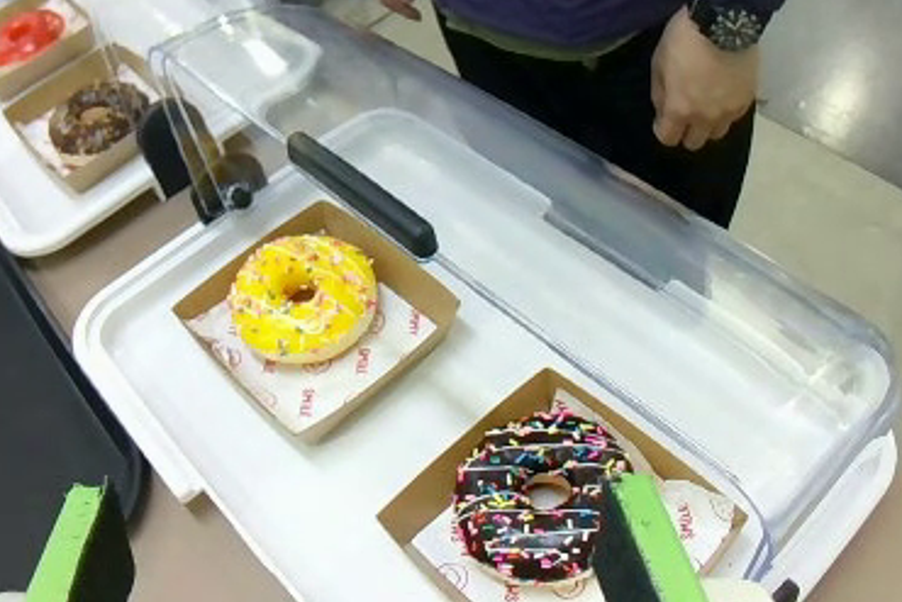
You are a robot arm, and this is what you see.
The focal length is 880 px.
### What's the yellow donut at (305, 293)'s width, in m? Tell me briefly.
0.092 metres, roughly.

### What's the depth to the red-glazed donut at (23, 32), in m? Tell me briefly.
I'd say 0.865 metres.

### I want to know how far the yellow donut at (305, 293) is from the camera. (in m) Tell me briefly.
Roughly 0.564 metres from the viewpoint.

